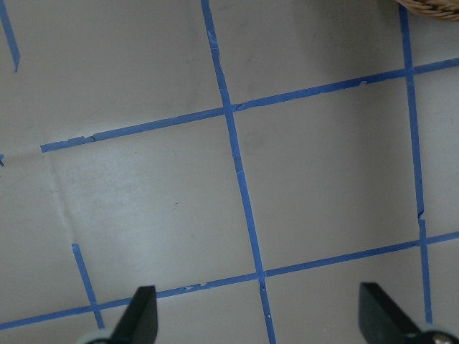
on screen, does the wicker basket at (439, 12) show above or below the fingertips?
Above
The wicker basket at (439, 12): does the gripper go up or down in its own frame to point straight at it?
Up
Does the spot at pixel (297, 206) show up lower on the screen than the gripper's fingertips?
Nope
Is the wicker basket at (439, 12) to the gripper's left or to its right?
Right
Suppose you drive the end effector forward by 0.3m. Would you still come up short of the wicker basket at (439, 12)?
Nope
